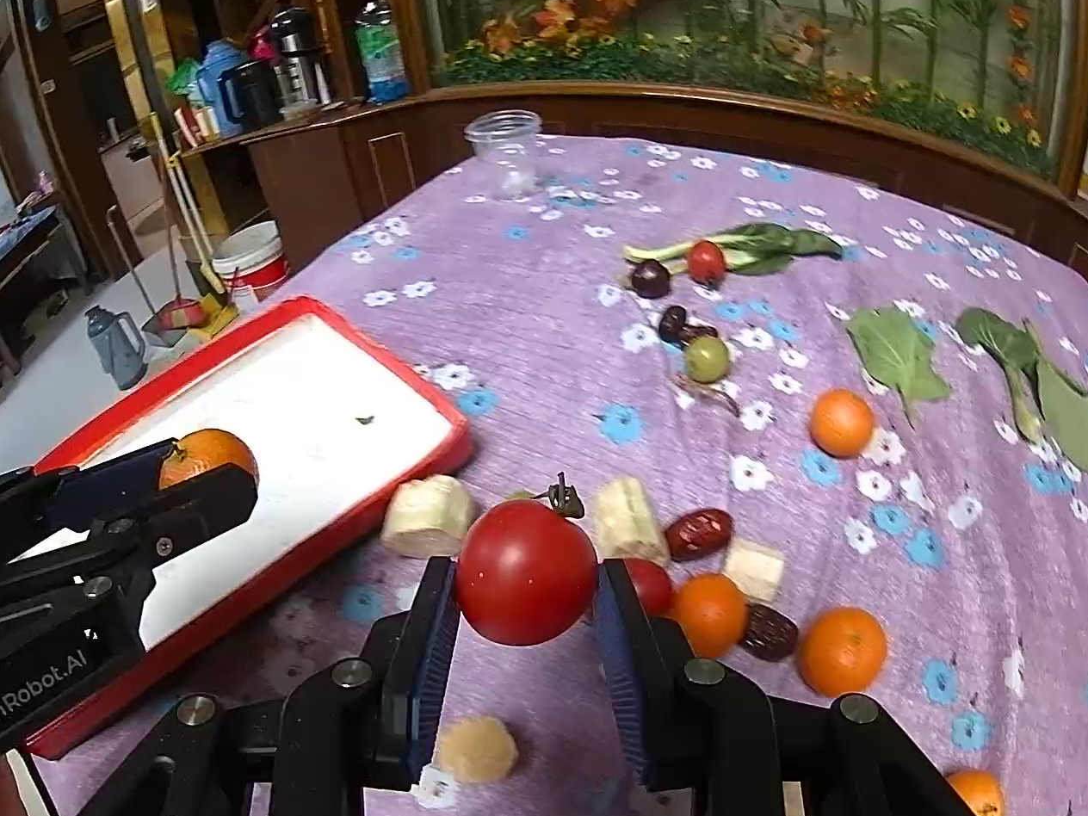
Is a rightward sweep from the image centre the one that risks meeting the tray @ (372,353)?
(1) yes
(2) no
-> (2) no
A puck slides from the tray @ (372,353) horizontally toward the left border of the image. Will it go over the image's central vertical line?
(1) no
(2) yes
-> (1) no
